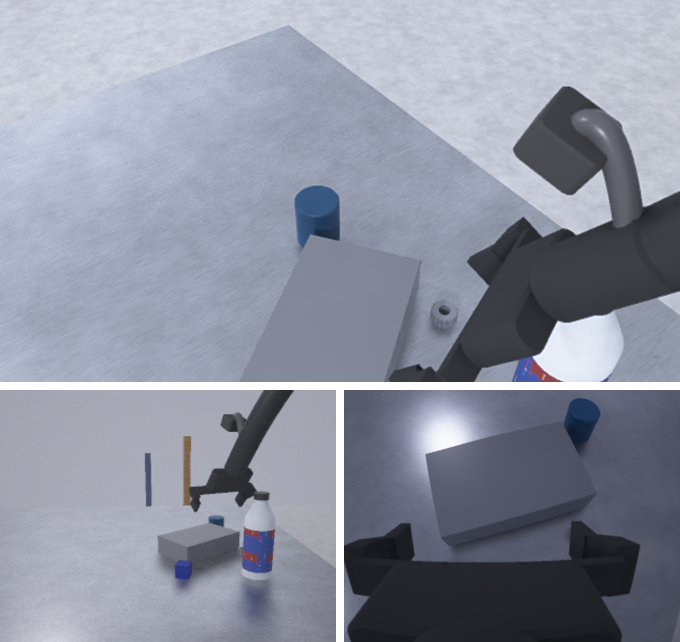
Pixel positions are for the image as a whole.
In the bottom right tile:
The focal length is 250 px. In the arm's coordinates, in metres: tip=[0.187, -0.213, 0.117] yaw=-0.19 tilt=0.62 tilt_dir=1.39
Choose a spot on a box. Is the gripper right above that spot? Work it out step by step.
Box: pixel (507, 482)
Spot straight below the gripper: (496, 565)
Gap right in the image: about 0.014 m
Gap up in the image: about 0.085 m
Image right, in the arm's axes = (cos(yaw), sin(yaw)) = (cos(-0.19), sin(-0.19)) = (0.982, -0.189)
Image up, in the arm's axes = (-sin(yaw), cos(yaw)) = (0.189, 0.982)
Move = gap right * image right + gap up * image up = 0.014 * (0.982, -0.189) + 0.085 * (0.189, 0.982) = (0.030, 0.081) m
Target = tip + move = (0.187, -0.213) + (0.030, 0.081) = (0.217, -0.132) m
Length of the move = sqrt(0.030^2 + 0.081^2) = 0.086 m
Lined up (within 0.02 m)? 0.086 >= 0.02, so no
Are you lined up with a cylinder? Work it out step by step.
Cylinder: pixel (581, 419)
Spot straight below the gripper: (496, 565)
Gap right in the image: about 0.113 m
Gap up in the image: about 0.170 m
Image right, in the arm's axes = (cos(yaw), sin(yaw)) = (cos(-0.19), sin(-0.19)) = (0.982, -0.189)
Image up, in the arm's axes = (-sin(yaw), cos(yaw)) = (0.189, 0.982)
Move = gap right * image right + gap up * image up = 0.113 * (0.982, -0.189) + 0.170 * (0.189, 0.982) = (0.143, 0.146) m
Target = tip + move = (0.187, -0.213) + (0.143, 0.146) = (0.330, -0.067) m
Length of the move = sqrt(0.143^2 + 0.146^2) = 0.204 m
Lined up (within 0.02 m)? 0.204 >= 0.02, so no
